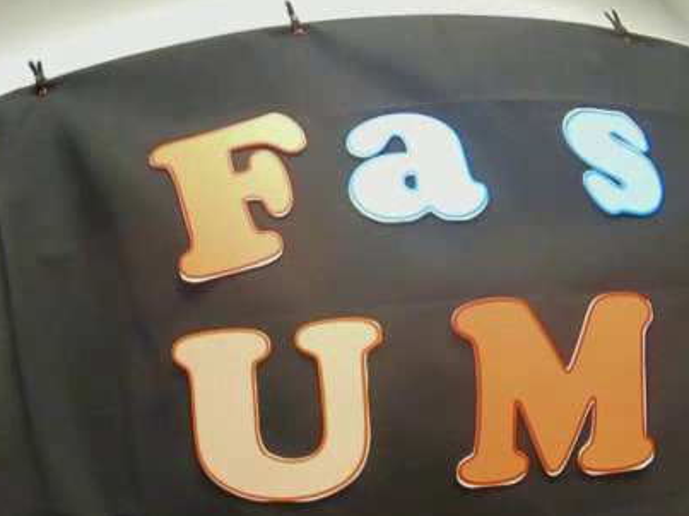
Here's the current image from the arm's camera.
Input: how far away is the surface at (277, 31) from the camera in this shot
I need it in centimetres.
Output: I'd say 107.5 cm.
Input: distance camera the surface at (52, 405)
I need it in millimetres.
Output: Around 859 mm.
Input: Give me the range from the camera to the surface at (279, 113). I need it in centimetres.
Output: About 100.4 cm from the camera.
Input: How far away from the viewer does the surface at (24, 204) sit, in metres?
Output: It's 1.000 m away.
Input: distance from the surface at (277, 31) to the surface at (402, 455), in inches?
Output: Just about 36.4 in.
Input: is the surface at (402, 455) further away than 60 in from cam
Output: no
